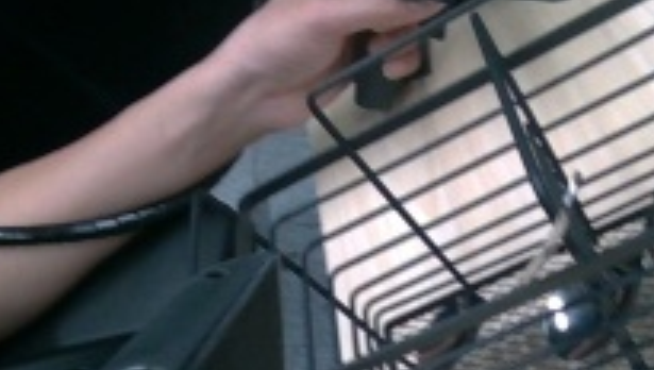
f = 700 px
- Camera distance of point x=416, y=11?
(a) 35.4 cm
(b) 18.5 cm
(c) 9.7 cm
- (a) 35.4 cm
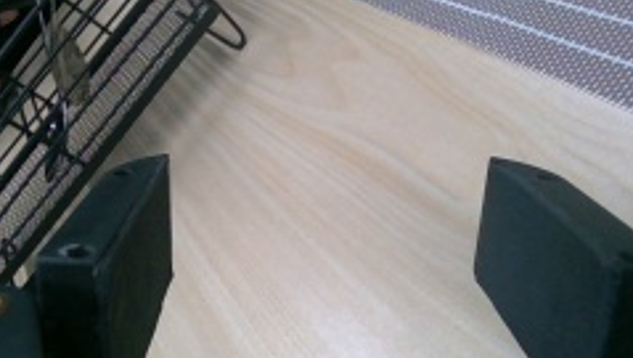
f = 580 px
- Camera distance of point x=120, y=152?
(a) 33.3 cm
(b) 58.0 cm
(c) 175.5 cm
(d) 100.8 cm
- (a) 33.3 cm
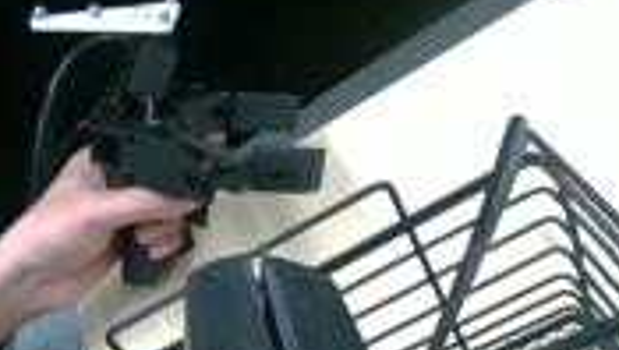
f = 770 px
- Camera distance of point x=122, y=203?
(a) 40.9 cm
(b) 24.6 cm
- (a) 40.9 cm
